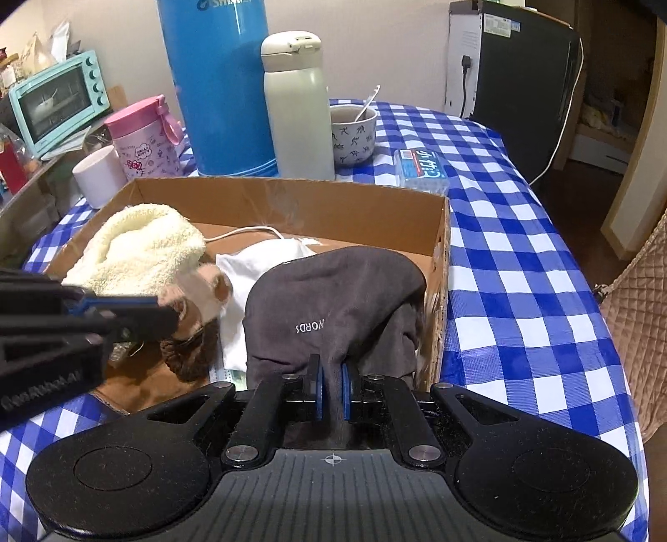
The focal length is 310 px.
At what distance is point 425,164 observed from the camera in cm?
33.1

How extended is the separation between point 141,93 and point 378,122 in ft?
3.374

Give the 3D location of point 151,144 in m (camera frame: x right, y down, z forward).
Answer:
(-0.251, -0.199, 0.346)

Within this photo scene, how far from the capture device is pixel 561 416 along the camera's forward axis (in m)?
0.164

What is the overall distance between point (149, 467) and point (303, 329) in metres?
0.111

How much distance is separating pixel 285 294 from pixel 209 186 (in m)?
0.188

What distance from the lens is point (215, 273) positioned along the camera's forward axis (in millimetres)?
170

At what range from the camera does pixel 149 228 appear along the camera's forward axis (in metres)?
0.235

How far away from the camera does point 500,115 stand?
2.016ft

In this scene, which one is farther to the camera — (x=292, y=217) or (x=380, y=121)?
(x=380, y=121)

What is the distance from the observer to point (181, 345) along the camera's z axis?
19.3 centimetres

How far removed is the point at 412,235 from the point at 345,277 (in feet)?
0.408

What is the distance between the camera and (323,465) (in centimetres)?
5.4

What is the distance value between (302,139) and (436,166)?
154mm

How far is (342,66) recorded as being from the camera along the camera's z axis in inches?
32.86

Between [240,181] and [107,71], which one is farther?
[107,71]

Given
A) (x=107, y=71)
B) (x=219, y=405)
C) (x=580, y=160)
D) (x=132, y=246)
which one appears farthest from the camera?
(x=580, y=160)

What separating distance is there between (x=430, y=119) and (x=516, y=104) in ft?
1.008

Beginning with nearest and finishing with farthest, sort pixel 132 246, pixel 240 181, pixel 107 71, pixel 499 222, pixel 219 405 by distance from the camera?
pixel 219 405
pixel 132 246
pixel 240 181
pixel 499 222
pixel 107 71

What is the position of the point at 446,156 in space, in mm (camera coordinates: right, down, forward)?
(168, -195, 410)

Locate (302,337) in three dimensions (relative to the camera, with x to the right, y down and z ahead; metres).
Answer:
(-0.015, 0.024, 0.152)

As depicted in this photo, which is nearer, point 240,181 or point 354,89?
point 240,181

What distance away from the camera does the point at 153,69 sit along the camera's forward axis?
80.8cm
